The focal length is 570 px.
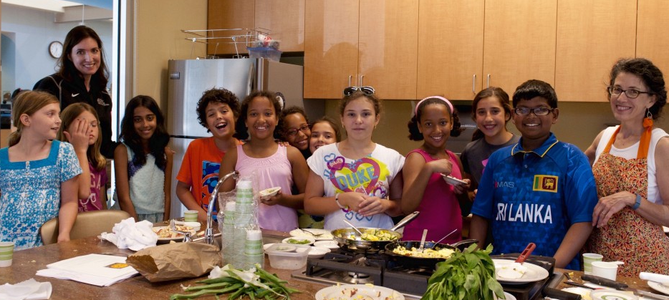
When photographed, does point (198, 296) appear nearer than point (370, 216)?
Yes

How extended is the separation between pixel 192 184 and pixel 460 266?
211 centimetres

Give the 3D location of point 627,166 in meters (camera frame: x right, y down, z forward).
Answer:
(1.03, 0.06, 2.02)

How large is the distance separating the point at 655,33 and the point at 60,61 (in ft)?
11.3

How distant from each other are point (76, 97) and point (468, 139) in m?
2.51

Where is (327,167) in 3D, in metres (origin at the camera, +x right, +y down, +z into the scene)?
(-0.03, 0.07, 2.38)

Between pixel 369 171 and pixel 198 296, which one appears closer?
pixel 198 296

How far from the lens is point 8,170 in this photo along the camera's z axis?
2.41 metres

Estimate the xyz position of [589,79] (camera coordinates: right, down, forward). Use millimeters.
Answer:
(1563, -431, 3525)

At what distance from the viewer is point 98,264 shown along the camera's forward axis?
167 centimetres

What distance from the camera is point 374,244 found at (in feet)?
5.50

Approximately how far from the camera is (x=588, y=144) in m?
3.89

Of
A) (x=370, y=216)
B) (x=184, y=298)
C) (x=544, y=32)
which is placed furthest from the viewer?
(x=544, y=32)

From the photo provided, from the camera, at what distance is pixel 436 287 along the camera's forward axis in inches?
42.0

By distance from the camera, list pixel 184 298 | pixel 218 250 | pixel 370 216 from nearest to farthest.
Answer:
pixel 184 298, pixel 218 250, pixel 370 216

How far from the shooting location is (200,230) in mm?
2170

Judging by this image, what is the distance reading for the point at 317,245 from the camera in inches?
74.9

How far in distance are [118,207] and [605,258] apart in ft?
8.43

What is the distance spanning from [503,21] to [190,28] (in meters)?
2.48

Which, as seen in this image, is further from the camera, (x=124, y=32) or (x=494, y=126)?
(x=124, y=32)

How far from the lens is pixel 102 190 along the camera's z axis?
299 centimetres

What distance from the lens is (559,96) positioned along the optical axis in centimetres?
360

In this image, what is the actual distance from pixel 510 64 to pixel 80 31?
8.56ft
